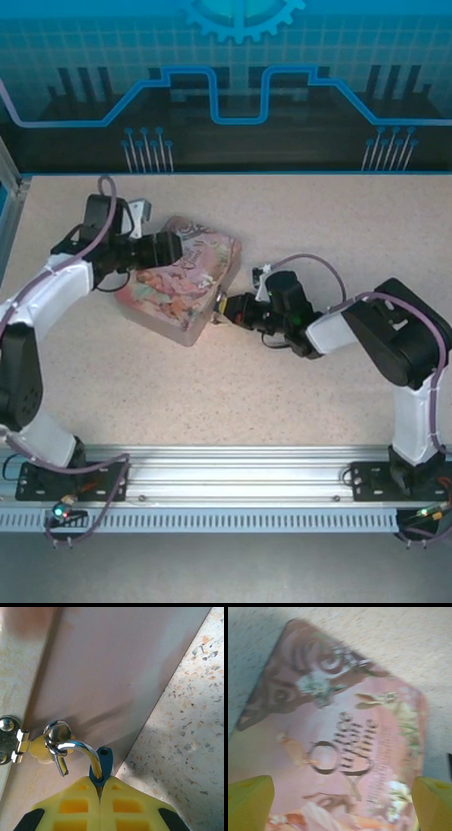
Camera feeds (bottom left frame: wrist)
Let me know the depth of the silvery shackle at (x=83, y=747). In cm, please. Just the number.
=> 7.8
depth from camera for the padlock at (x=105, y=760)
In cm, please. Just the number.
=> 9.4
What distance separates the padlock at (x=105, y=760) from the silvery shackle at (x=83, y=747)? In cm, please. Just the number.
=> 2.0
